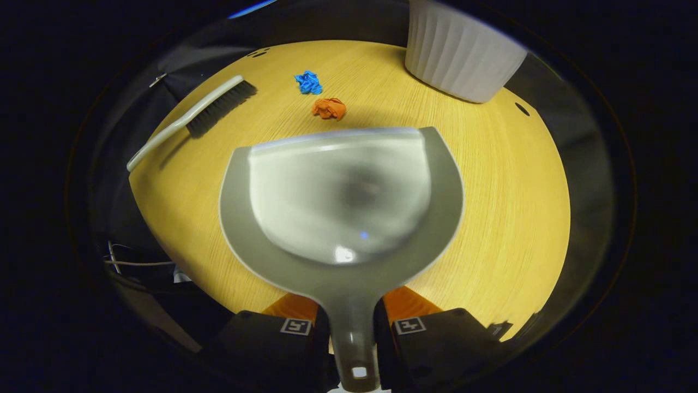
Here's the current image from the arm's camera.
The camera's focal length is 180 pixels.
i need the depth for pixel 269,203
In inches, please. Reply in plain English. 6.2 inches or so.
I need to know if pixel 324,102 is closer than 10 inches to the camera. yes
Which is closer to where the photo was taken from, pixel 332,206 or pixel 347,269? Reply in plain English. It's pixel 347,269.
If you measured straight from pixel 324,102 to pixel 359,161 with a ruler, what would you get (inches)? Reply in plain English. ~3.8 inches
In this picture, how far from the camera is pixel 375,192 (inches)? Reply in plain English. Around 6.2 inches.
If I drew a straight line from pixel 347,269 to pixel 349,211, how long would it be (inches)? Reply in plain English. My estimate is 2.3 inches.
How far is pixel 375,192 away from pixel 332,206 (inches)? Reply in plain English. Somewhere around 1.6 inches.
